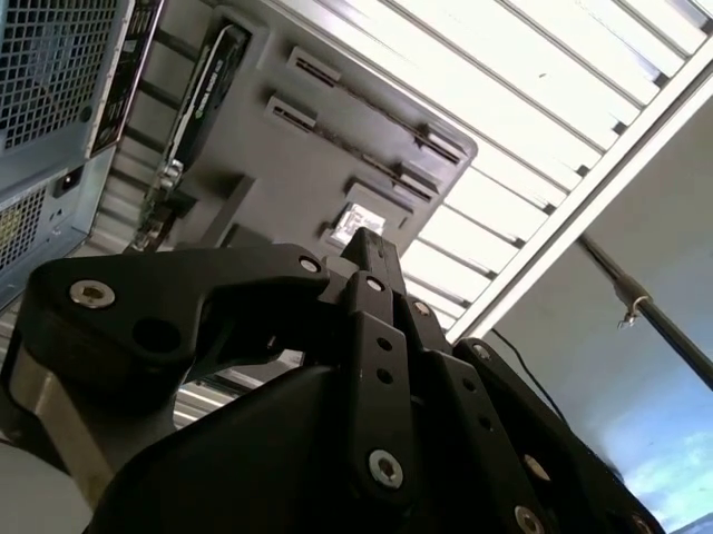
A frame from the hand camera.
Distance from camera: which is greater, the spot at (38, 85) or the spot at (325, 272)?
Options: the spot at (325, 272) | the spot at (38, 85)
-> the spot at (38, 85)
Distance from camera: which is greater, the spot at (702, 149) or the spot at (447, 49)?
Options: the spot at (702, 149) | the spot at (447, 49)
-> the spot at (702, 149)
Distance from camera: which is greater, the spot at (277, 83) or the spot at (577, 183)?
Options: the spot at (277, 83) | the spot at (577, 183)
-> the spot at (577, 183)
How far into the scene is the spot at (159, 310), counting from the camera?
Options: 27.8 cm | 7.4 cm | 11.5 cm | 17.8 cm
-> 7.4 cm
